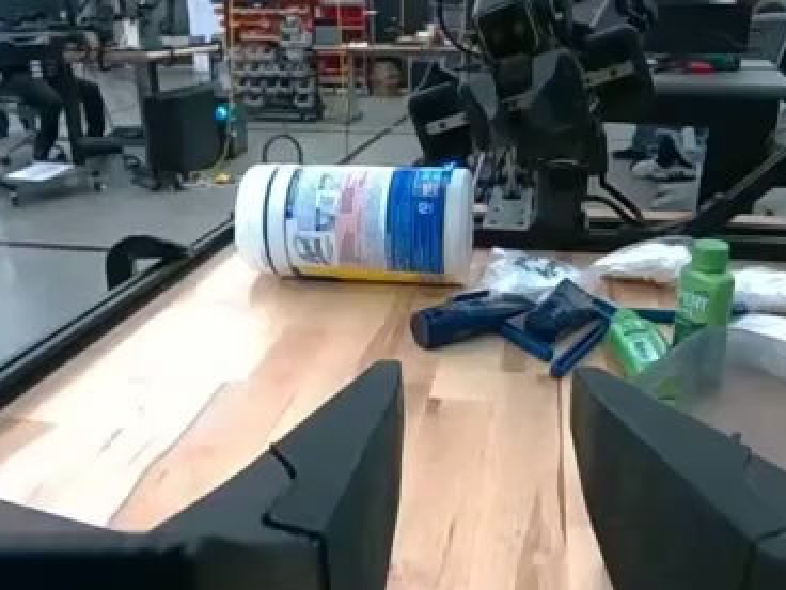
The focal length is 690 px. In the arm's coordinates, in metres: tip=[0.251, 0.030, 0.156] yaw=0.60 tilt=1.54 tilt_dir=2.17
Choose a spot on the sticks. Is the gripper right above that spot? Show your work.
Sticks: pixel (515, 321)
Spot straight below the gripper: below the image
Gap right in the image ≈ 0.045 m
Gap up in the image ≈ 0.288 m
Image right, in the arm's axes = (cos(yaw), sin(yaw)) = (cos(0.60), sin(0.60)) = (0.825, 0.565)
Image up, in the arm's axes = (-sin(yaw), cos(yaw)) = (-0.565, 0.825)
Move = gap right × image right + gap up × image up = 0.045 × (0.825, 0.565) + 0.288 × (-0.565, 0.825) = (-0.126, 0.263) m
New position = tip + move = (0.251, 0.030) + (-0.126, 0.263) = (0.125, 0.293) m
Length of the move = √((-0.126)² + 0.263²) = 0.292 m
Lined up (within 0.02 m)? 0.292 ≥ 0.02, so no
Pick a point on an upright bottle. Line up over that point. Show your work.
Upright bottle: pixel (701, 291)
Spot straight below the gripper: below the image
Gap right in the image ≈ 0.134 m
Gap up in the image ≈ 0.234 m
Image right, in the arm's axes = (cos(yaw), sin(yaw)) = (cos(0.60), sin(0.60)) = (0.825, 0.565)
Image up, in the arm's axes = (-sin(yaw), cos(yaw)) = (-0.565, 0.825)
Move = gap right × image right + gap up × image up = 0.134 × (0.825, 0.565) + 0.234 × (-0.565, 0.825) = (-0.022, 0.269) m
New position = tip + move = (0.251, 0.030) + (-0.022, 0.269) = (0.229, 0.299) m
Length of the move = √((-0.022)² + 0.269²) = 0.270 m
Lined up before the move (within 0.02 m)? 0.270 ≥ 0.02, so no
